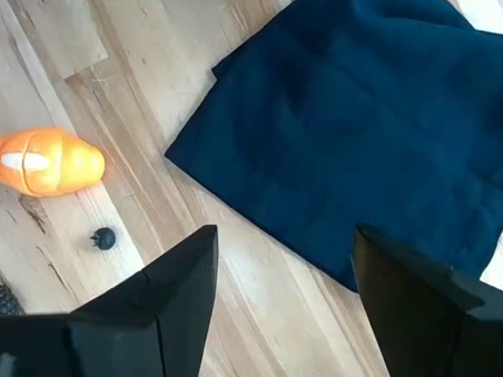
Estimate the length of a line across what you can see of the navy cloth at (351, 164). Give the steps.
Actual span: about 19.2 cm
Edge pixels: (292, 249), (458, 13)
Span in the image = sqrt((458 - 292)^2 + (249 - 13)^2) = 289 px
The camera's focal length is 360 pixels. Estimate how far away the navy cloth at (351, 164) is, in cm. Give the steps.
Distance from the camera = focal length * actual span / span in the image = 360 * 19.2 / 289 = 23.9 cm
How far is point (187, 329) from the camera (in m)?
0.073
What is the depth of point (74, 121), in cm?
25.0
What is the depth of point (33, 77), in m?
0.248
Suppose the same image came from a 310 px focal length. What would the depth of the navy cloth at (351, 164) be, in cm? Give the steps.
Distance from the camera = focal length * actual span / span in the image = 310 * 19.2 / 289 = 20.6 cm
